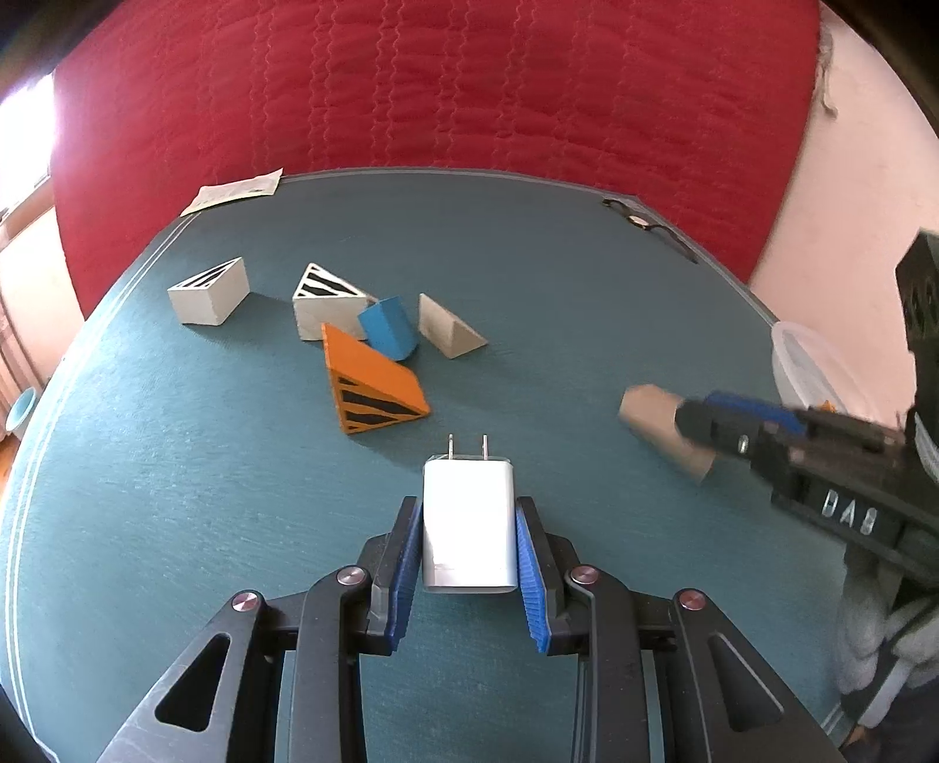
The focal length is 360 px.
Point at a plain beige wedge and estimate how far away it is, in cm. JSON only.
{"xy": [449, 334], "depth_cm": 18.4}
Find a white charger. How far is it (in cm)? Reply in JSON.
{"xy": [470, 525], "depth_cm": 10.7}
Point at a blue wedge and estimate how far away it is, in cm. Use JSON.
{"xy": [391, 328], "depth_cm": 17.0}
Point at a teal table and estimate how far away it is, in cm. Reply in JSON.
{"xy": [176, 499], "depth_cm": 12.0}
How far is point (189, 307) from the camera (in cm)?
17.8
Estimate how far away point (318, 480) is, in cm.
14.0
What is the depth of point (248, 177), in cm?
41.3
